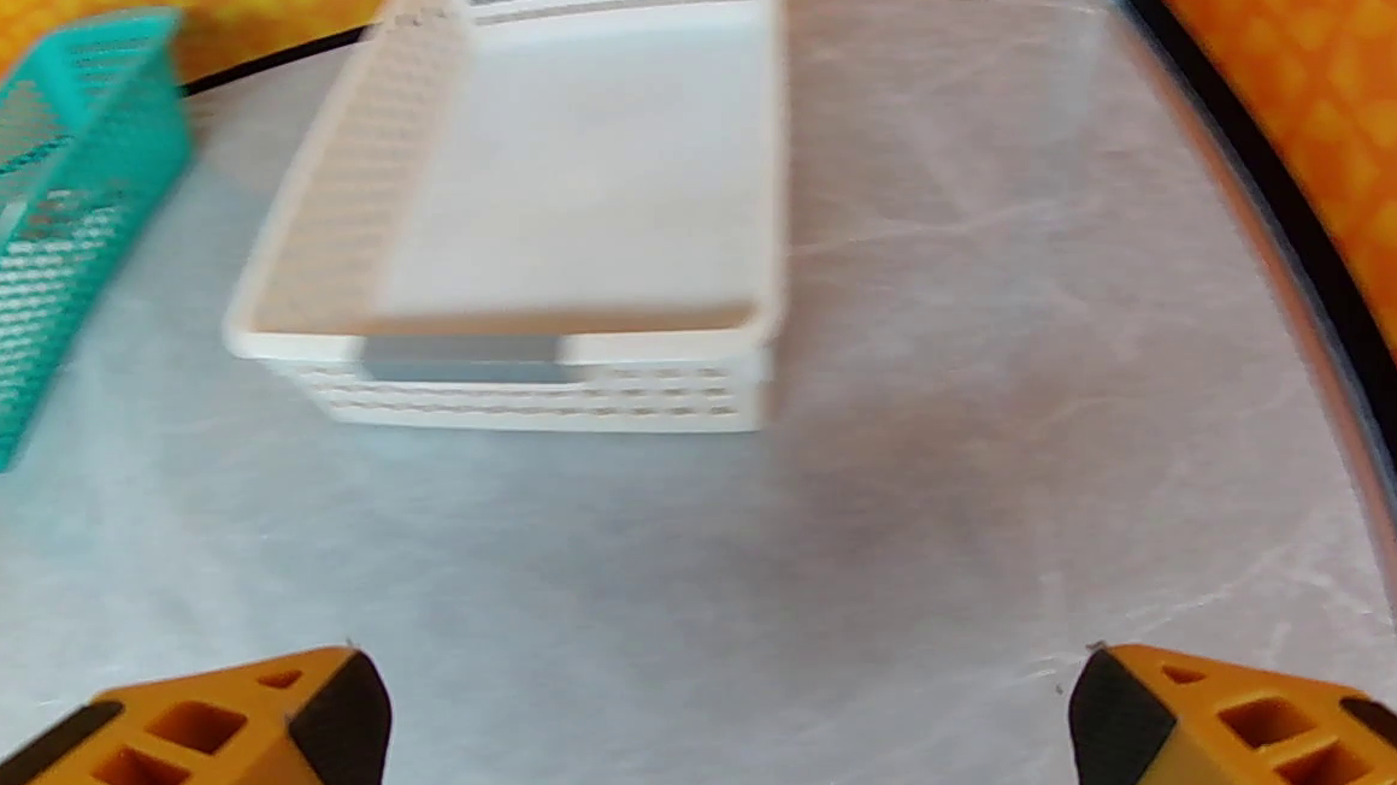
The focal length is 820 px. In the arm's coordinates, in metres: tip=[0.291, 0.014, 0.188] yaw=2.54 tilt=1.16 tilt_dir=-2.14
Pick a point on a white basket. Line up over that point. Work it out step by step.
White basket: at (528, 222)
Where the gripper would land: (766, 777)
Gap right in the picture ≈ -0.107 m
Gap up in the picture ≈ 0.252 m
Picture right, in the arm's axes = (cos(yaw), sin(yaw)) = (cos(2.54), sin(2.54)) = (-0.824, 0.566)
Picture up, in the arm's axes = (-sin(yaw), cos(yaw)) = (-0.566, -0.824)
Move = gap right × picture right + gap up × picture up = -0.107 × (-0.824, 0.566) + 0.252 × (-0.566, -0.824) = (-0.054, -0.268) m
Goal = tip + move = (0.291, 0.014) + (-0.054, -0.268) = (0.237, -0.254) m
Length of the move = √((-0.054)² + (-0.268)²) = 0.273 m
Lined up before the move (within 0.02 m)? 0.273 ≥ 0.02, so no
